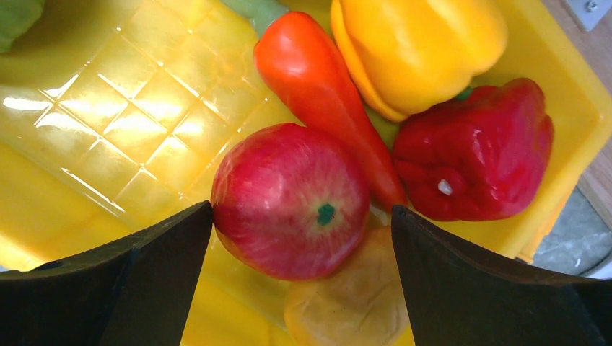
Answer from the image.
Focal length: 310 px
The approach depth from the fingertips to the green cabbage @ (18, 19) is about 5 cm.
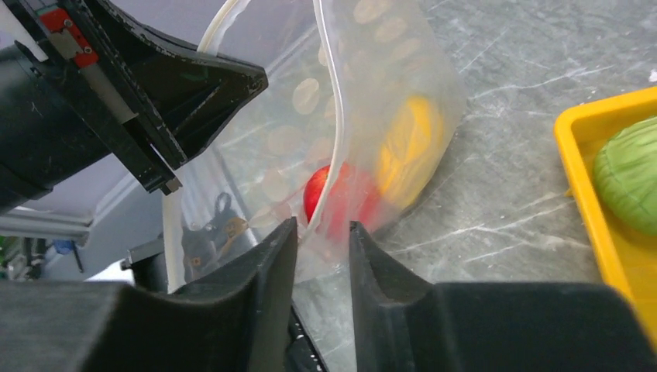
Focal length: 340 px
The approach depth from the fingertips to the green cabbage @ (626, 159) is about 9 cm.
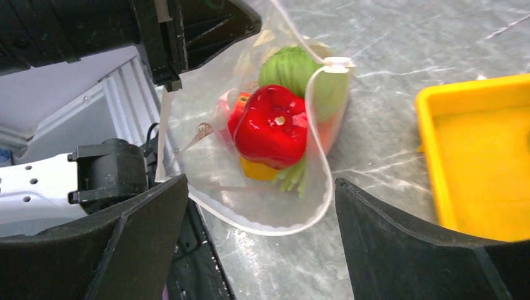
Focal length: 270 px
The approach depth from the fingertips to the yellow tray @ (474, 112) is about 18 cm.
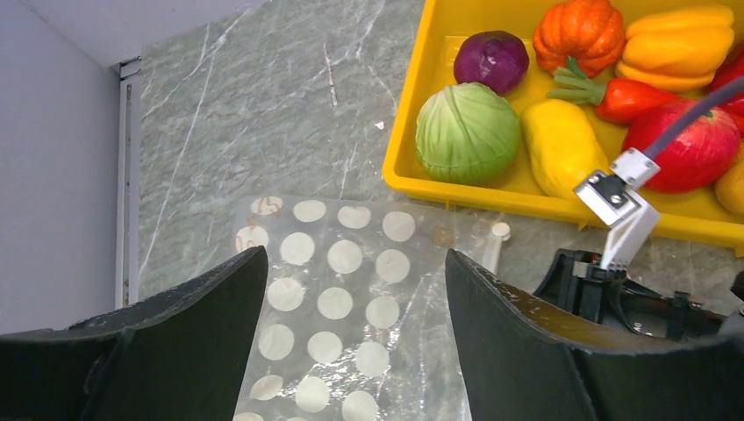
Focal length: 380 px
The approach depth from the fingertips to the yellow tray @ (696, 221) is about 10 cm.
